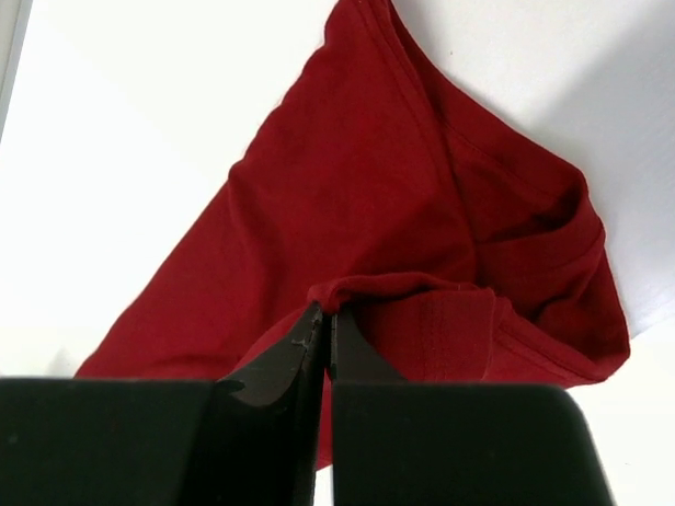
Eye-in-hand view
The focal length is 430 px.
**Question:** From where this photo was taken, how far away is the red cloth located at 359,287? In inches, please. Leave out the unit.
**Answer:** 5.7

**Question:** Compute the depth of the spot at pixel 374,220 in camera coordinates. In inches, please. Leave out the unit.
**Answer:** 9.1

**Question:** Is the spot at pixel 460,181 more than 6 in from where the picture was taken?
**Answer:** Yes

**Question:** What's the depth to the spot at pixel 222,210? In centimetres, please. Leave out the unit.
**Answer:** 28.6

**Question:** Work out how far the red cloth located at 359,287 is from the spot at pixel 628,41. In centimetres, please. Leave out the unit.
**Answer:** 15.2

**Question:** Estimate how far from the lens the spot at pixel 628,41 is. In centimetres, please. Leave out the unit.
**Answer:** 17.3

